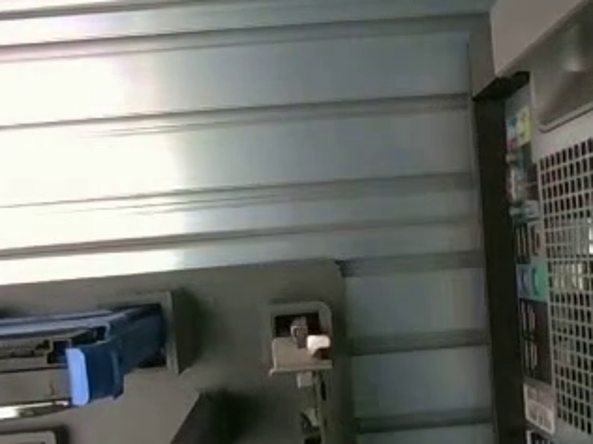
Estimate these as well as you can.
**Depth reading at the gpu seen at (x=301, y=345)?
1. 126 mm 2. 242 mm 3. 464 mm 4. 890 mm**
2.

**What is the depth value of pixel (x=558, y=435)?
1. 468 mm 2. 308 mm**
2.

**Find the distance between pixel (x=391, y=317) and the camera.
1. 191 mm 2. 100 mm 3. 368 mm 4. 52 mm**
3.

**Guess how far pixel (x=353, y=45) is from the lens.
1. 374 mm 2. 225 mm 3. 621 mm**
1.

**Does pixel (x=229, y=336) lie beyond 600 mm of the camera?
1. Yes 2. No**
2.

**Could you estimate how far pixel (x=100, y=233) is from the camera?
1. 370 mm 2. 1586 mm 3. 976 mm 4. 601 mm**
1.

**Let me check the distance from pixel (x=229, y=336) to the gpu seen at (x=301, y=345).
1. 127 mm 2. 206 mm**
1.

